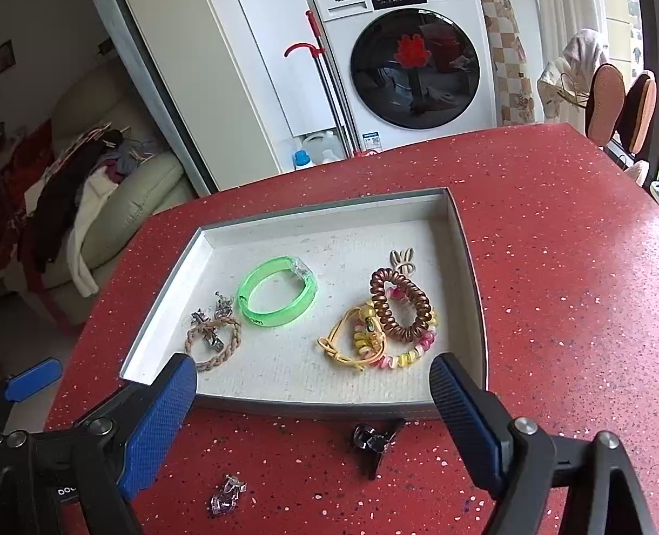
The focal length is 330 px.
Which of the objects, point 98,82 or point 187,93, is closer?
point 187,93

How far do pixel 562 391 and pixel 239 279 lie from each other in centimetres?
31.1

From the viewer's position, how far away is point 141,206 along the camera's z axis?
0.865 m

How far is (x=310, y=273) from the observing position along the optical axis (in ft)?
0.960

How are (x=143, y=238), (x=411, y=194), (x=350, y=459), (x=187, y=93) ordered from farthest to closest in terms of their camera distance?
(x=187, y=93), (x=143, y=238), (x=411, y=194), (x=350, y=459)

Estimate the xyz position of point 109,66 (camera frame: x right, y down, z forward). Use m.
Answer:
(-1.061, -0.998, 1.136)

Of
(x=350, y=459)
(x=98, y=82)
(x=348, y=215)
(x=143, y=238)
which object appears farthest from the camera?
(x=98, y=82)

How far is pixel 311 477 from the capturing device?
185 mm

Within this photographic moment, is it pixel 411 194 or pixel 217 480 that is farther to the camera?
pixel 411 194

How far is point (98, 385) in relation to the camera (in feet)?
0.951

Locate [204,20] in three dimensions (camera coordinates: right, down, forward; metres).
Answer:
(-0.355, -0.728, 0.725)

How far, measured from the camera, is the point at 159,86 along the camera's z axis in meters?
0.886

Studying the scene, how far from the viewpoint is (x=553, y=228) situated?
272 mm

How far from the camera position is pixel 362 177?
426 millimetres

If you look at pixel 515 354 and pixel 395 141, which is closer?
pixel 515 354

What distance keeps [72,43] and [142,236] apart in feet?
6.774

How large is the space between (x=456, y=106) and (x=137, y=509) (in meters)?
1.407

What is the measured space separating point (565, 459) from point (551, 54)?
4.317ft

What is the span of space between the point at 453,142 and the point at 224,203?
1.166 ft

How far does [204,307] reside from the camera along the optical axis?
32.4cm

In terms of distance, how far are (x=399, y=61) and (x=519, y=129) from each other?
2.671 ft

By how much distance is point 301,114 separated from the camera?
1260mm

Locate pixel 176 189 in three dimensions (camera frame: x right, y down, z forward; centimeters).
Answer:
(-54.9, -28.4, 109.1)
